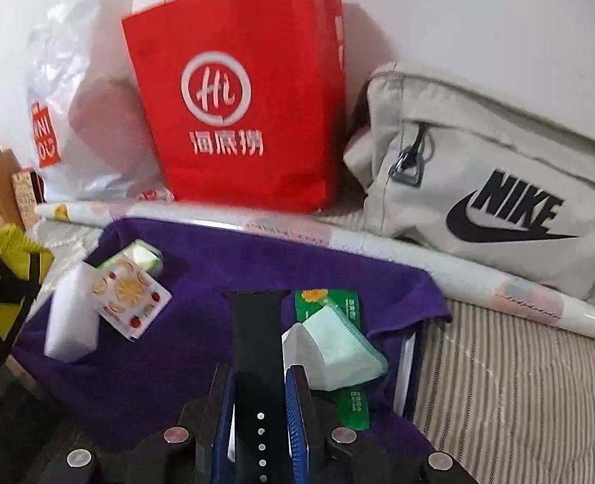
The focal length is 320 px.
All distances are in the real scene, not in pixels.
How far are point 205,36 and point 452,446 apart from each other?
0.42m

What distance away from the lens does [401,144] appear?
0.29 m

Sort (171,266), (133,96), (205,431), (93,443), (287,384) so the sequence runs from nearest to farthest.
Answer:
1. (205,431)
2. (287,384)
3. (93,443)
4. (171,266)
5. (133,96)

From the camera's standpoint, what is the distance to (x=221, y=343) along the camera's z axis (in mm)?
240

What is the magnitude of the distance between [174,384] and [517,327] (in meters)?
0.32

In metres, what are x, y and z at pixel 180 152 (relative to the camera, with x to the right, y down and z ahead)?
(-0.144, -0.119, 0.376)

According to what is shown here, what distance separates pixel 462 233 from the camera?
0.884ft

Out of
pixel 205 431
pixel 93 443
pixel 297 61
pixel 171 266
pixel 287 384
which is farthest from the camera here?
pixel 171 266

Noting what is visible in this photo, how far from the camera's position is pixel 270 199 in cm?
37.5

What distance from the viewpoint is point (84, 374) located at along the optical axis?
0.672 feet

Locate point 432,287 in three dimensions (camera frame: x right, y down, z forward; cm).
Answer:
(11.0, 3.3, 23.9)

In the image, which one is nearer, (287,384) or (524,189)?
(287,384)

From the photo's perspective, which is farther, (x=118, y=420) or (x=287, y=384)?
(x=118, y=420)

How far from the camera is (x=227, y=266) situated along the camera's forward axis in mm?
304

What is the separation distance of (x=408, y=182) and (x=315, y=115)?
110 millimetres

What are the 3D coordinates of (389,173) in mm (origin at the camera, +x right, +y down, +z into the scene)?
(88, -67, 294)

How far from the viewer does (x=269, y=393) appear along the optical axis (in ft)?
0.37

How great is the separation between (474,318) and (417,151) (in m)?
0.16

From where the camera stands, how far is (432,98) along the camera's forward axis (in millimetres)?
260

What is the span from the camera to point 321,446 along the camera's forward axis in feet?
0.23

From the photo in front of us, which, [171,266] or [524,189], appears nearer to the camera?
[524,189]

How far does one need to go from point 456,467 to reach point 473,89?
11.74 inches

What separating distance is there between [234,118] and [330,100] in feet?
0.34
